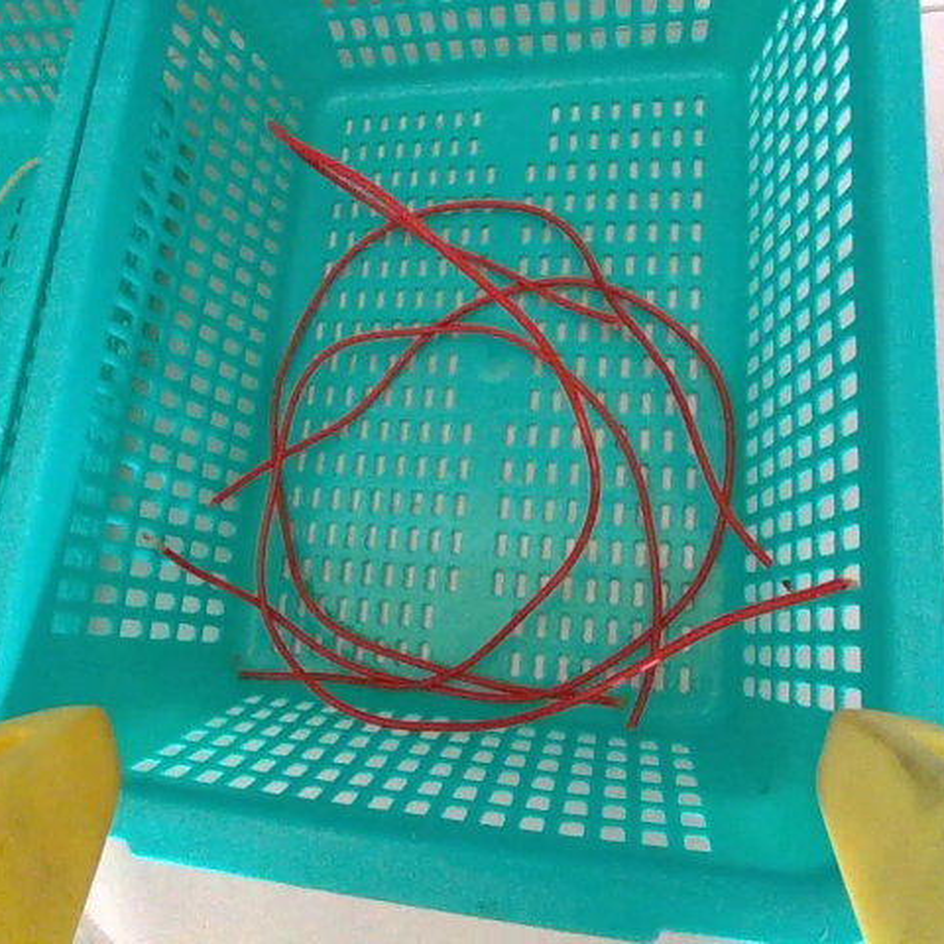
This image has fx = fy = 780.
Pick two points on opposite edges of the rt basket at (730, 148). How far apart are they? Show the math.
Actual size ≈ 26.4 cm
Edges: (6, 470), (939, 470)
Size in pixels = 939 - 6 = 933 px
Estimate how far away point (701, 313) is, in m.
0.31
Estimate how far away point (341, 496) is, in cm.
32.6
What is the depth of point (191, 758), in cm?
23.4
